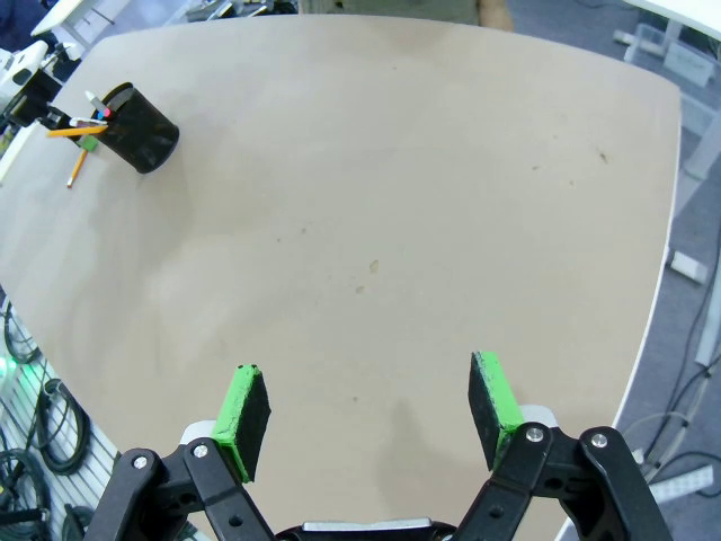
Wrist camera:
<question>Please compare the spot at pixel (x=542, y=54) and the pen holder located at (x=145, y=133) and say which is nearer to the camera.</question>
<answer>the spot at pixel (x=542, y=54)</answer>
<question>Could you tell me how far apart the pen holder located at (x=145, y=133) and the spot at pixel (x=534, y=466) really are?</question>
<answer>513 mm</answer>
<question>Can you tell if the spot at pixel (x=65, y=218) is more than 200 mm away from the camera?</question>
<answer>yes</answer>
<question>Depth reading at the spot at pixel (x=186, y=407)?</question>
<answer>347 mm</answer>
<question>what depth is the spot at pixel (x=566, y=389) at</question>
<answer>262 mm</answer>
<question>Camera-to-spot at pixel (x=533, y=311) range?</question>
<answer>287 mm</answer>
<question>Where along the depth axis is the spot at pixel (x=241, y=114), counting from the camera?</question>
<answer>453 mm</answer>
